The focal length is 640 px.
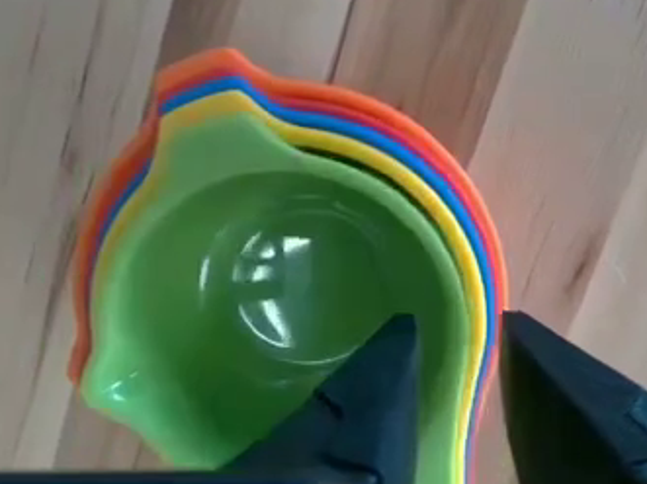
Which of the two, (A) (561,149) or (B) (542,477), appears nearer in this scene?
(B) (542,477)

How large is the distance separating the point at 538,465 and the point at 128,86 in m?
0.143

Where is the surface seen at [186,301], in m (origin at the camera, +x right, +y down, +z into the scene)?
(-0.026, 0.012, 0.128)

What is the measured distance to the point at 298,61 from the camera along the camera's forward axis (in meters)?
0.170

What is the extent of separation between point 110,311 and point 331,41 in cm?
9.2

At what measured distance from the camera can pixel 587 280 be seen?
17.3 cm

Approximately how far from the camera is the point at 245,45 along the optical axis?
0.171 m

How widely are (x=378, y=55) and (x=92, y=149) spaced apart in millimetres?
82

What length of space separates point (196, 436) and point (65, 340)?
0.084 meters

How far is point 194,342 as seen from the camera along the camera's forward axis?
13.0 cm

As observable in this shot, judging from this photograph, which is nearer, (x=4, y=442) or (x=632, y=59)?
(x=632, y=59)

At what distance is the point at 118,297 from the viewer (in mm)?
116

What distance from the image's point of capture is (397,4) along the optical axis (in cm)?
16.4

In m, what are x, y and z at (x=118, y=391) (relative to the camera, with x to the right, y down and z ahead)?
(-0.037, 0.027, 0.121)

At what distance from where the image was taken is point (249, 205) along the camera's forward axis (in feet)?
0.408

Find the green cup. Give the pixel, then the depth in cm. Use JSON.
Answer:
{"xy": [268, 317], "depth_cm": 13.4}

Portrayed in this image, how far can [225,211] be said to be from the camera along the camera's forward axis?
12.3 centimetres

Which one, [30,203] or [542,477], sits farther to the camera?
[30,203]
